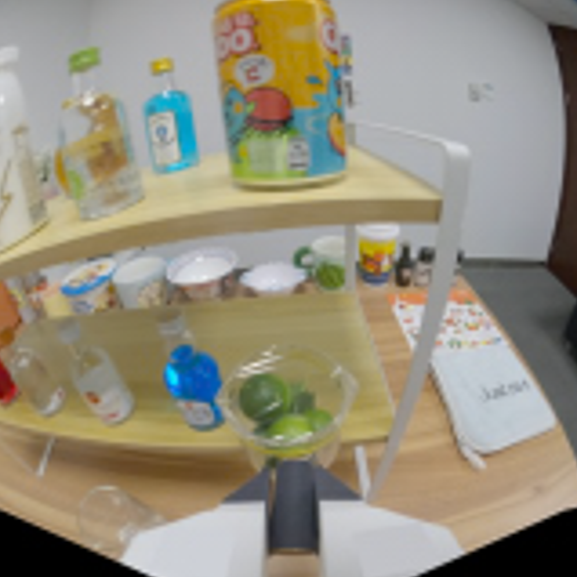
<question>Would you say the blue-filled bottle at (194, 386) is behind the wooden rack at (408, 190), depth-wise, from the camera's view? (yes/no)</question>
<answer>yes</answer>
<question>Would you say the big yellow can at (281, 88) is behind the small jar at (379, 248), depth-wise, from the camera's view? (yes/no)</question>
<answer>no</answer>
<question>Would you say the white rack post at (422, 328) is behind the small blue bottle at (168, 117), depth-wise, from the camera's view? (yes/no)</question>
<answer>no</answer>
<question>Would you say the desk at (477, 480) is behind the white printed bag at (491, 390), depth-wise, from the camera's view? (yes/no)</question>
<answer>no</answer>
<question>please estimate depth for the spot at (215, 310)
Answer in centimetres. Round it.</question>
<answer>36 centimetres</answer>
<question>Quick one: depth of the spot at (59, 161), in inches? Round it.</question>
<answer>8 inches</answer>
